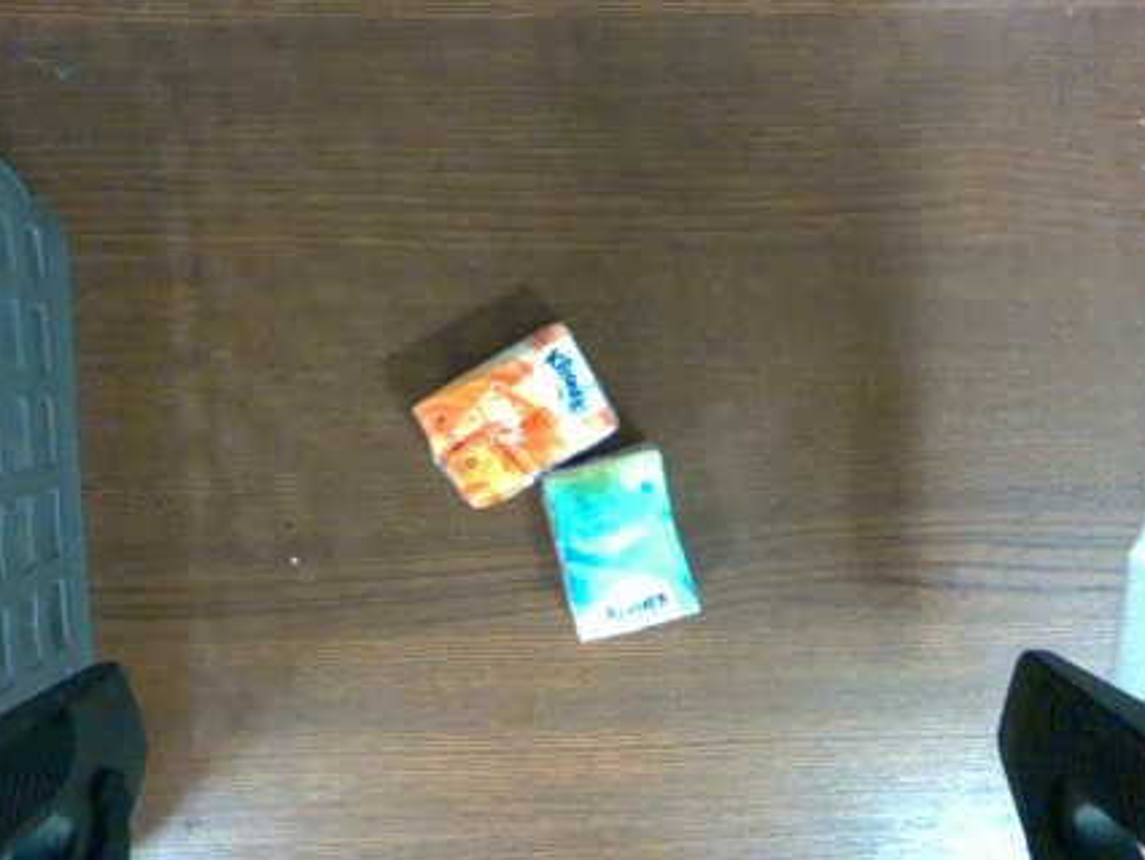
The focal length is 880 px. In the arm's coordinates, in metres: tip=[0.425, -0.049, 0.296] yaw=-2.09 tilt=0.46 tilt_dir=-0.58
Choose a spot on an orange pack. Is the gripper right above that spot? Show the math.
Orange pack: pixel (518, 413)
Spot straight below the gripper: (555, 477)
Offset right in the image ≈ -0.015 m
Offset up in the image ≈ 0.027 m
Image right, in the arm's axes = (cos(yaw), sin(yaw)) = (cos(-2.09), sin(-2.09)) = (-0.496, -0.868)
Image up, in the arm's axes = (-sin(yaw), cos(yaw)) = (0.868, -0.496)
Move = offset right × image right + offset up × image up = -0.015 × (-0.496, -0.868) + 0.027 × (0.868, -0.496) = (0.031, 0.000) m
Target = tip + move = (0.425, -0.049) + (0.031, 0.000) = (0.456, -0.049) m
Distance to move = √(0.031² + 0.000²) = 0.031 m
Lined up (within 0.02 m)? 0.031 ≥ 0.02, so no
